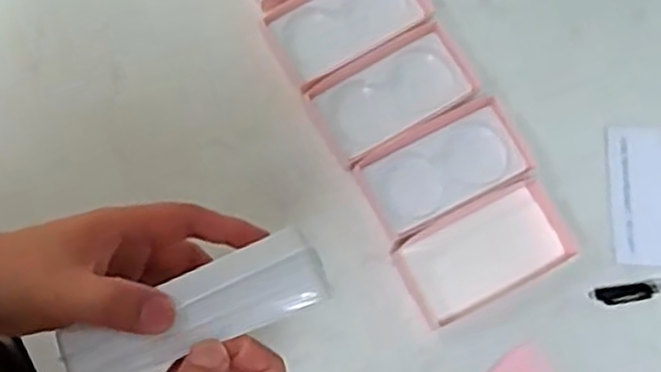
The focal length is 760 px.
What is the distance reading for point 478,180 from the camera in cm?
70.5

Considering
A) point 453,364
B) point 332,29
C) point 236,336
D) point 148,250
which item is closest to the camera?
point 236,336

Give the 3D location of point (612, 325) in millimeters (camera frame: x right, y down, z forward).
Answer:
(243, 123, 694)

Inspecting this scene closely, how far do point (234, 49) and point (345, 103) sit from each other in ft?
0.38

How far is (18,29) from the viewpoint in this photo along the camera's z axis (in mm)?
726

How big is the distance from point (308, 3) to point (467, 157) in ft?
0.68

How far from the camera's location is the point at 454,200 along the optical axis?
0.70 meters

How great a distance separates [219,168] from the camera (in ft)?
2.28

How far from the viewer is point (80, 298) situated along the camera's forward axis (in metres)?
0.35

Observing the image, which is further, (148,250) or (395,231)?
(395,231)

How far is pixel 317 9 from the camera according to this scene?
2.409ft

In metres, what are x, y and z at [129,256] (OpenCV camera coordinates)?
(-0.110, 0.039, 0.408)

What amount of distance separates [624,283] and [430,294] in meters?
0.17

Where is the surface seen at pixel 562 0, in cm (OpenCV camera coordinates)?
(21.7, -17.5, 77.6)

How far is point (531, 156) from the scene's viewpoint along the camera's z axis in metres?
0.72

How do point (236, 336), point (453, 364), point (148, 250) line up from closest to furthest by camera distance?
point (236, 336) → point (148, 250) → point (453, 364)

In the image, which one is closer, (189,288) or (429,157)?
(189,288)

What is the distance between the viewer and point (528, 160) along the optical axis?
0.72 m

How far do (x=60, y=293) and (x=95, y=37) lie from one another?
0.43m

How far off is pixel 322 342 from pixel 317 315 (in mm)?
24

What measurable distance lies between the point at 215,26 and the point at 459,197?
276 mm

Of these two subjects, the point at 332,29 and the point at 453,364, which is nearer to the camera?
the point at 453,364

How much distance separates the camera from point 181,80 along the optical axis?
71.5 centimetres
